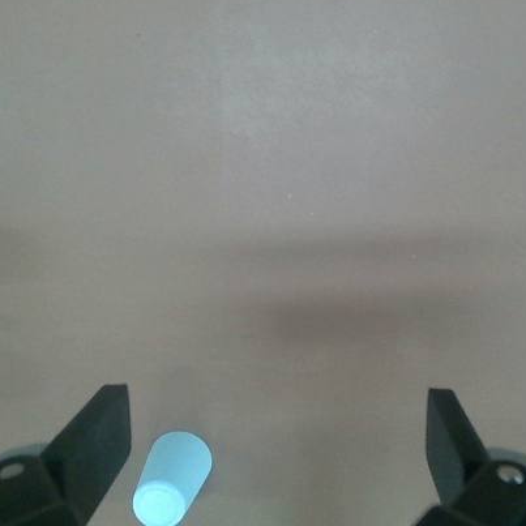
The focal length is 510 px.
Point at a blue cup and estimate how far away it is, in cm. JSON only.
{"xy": [172, 479], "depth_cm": 53.0}
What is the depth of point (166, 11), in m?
0.539
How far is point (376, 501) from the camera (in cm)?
61.4
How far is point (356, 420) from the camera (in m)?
0.600
